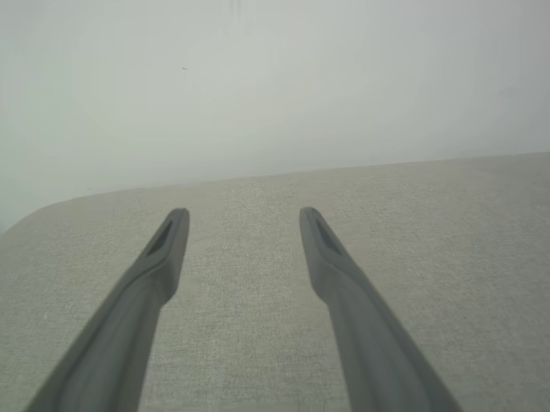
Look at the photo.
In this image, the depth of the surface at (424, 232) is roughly 29.8 centimeters.
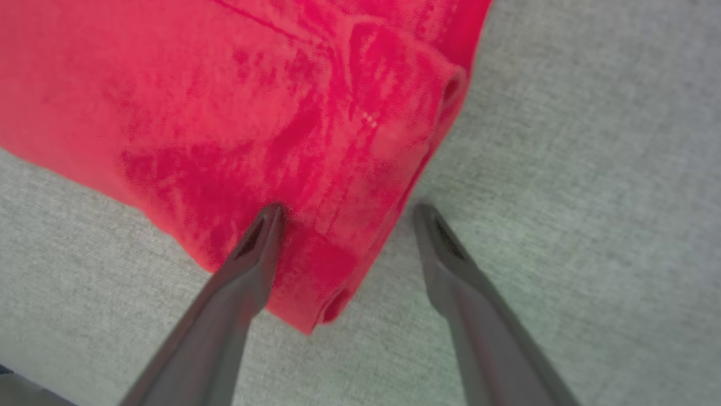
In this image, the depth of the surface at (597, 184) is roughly 9.4 centimeters.
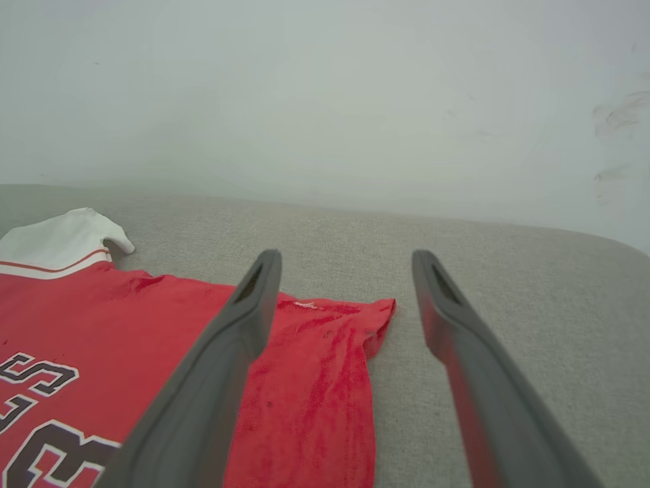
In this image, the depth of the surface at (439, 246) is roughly 37.1 centimeters.
